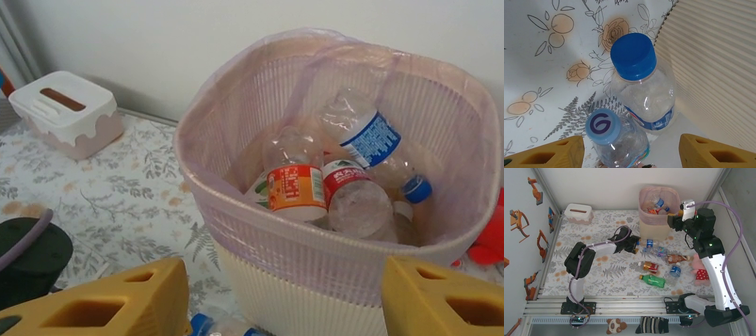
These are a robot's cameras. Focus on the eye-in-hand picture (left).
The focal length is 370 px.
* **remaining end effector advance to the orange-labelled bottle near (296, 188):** 0.23 m
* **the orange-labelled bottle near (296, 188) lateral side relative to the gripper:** right
